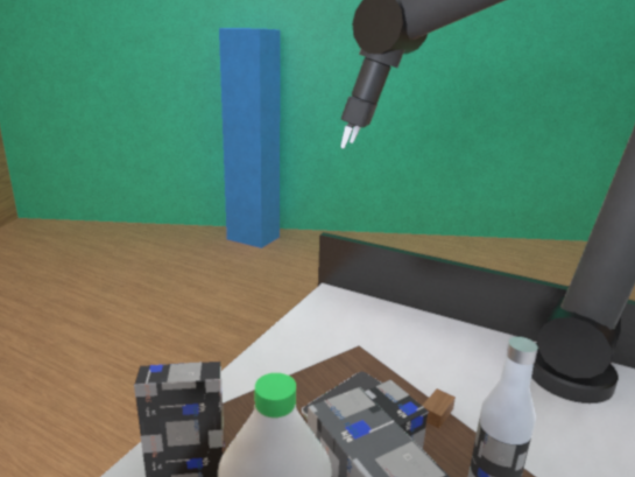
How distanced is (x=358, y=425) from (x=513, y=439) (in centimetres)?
23.4

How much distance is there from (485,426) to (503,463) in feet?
0.15

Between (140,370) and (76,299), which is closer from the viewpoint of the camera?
(140,370)

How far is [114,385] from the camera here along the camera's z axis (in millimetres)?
1866

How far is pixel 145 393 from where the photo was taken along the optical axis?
57.6 centimetres

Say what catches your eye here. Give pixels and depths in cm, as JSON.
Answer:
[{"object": "bottle", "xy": [503, 430], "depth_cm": 56.7}, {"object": "block", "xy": [438, 407], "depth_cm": 75.2}, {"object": "box", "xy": [181, 420], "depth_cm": 59.9}]

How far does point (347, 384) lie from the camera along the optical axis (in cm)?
81.9

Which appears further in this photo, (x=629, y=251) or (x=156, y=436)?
(x=629, y=251)

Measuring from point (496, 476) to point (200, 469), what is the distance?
37.1 centimetres

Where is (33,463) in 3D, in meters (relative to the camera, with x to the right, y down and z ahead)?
(-0.904, 0.714, 1.512)

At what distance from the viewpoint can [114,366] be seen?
1.97 m

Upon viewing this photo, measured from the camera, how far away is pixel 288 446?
0.35 meters

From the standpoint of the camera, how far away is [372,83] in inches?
36.99

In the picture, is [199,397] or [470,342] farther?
[470,342]

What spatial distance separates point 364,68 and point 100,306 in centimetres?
200.8

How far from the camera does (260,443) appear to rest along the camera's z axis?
0.35 meters

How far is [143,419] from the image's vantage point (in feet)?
1.93

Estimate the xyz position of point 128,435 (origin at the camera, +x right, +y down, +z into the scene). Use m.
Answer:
(-0.647, 0.673, 1.637)
